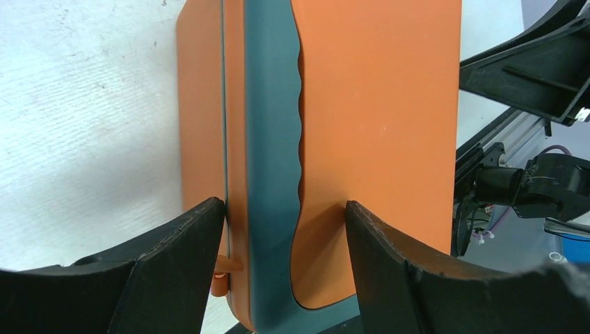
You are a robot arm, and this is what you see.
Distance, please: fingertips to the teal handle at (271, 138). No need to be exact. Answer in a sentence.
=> From the fingertips, the distance to the teal handle at (271, 138) comes to 4 cm.
